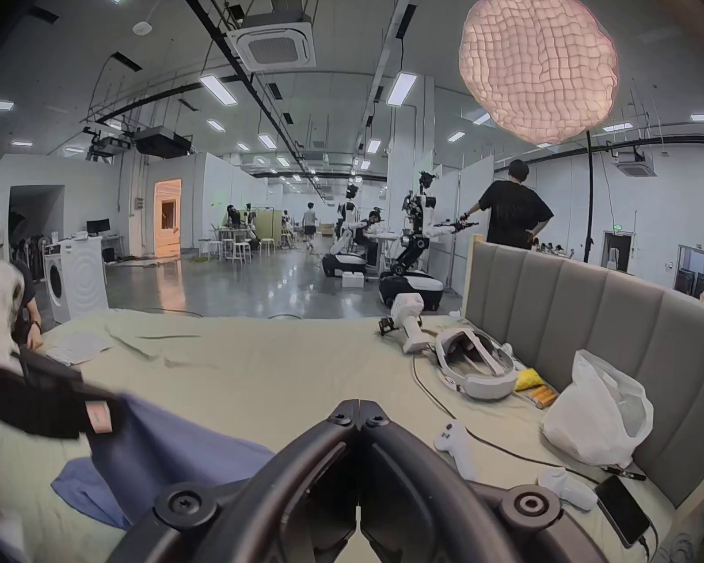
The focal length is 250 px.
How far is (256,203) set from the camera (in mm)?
6672

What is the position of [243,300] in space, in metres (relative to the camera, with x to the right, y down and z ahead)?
(-1.267, 0.211, 2.743)

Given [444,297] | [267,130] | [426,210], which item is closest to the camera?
[426,210]

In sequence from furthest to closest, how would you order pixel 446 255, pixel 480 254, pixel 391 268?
pixel 446 255 > pixel 391 268 > pixel 480 254

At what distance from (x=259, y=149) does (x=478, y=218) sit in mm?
6875

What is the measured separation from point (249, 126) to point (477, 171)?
659.6cm

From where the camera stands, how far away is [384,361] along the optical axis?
704mm

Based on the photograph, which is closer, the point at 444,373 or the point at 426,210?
the point at 444,373

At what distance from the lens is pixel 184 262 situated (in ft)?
16.327

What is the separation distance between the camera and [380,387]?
57.7 cm

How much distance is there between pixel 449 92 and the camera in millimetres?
5143

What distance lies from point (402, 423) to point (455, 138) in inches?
305.81

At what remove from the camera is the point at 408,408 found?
0.500 m

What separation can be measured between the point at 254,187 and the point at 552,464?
7725mm

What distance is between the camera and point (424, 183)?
2.562m

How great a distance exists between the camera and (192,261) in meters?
5.152

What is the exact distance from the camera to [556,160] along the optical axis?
196.93 inches

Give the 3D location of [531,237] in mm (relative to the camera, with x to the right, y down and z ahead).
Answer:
(1691, -434, 1950)

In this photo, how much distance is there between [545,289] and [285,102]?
7857 millimetres

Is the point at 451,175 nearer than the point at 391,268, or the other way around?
the point at 391,268

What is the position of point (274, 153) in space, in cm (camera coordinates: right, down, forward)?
(-239.3, -392.7, 683.8)

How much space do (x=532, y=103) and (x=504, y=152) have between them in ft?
25.674

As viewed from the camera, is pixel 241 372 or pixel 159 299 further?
pixel 159 299
